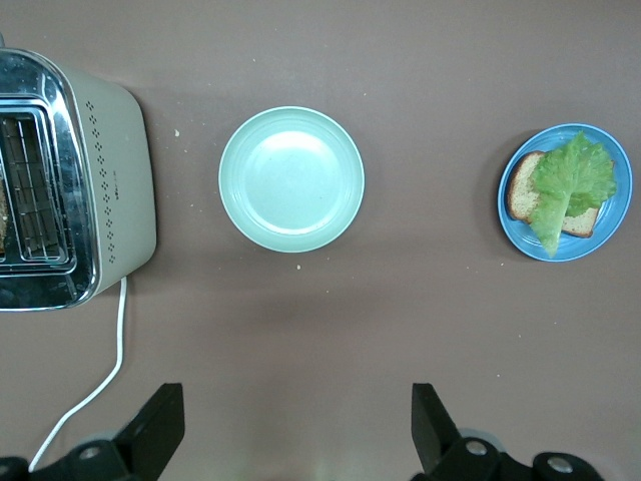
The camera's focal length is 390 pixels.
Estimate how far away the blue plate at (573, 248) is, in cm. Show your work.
Physical size ≈ 20.2 cm
Edge pixels: (532, 257), (597, 127)
Size in the image = √((597 - 532)² + (257 - 127)²) = 145 px
Depth = focal length × physical size / size in the image = 390 × 20.2 / 145 = 54.3 cm
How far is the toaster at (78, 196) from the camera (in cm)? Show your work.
Physical size ≈ 23.2 cm
Edge pixels: (78, 71), (78, 304)
Size in the image = 304 - 71 = 233 px
Depth = focal length × physical size / size in the image = 390 × 23.2 / 233 = 38.8 cm
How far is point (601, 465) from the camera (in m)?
0.690
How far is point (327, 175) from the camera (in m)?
0.546
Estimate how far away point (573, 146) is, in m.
0.526
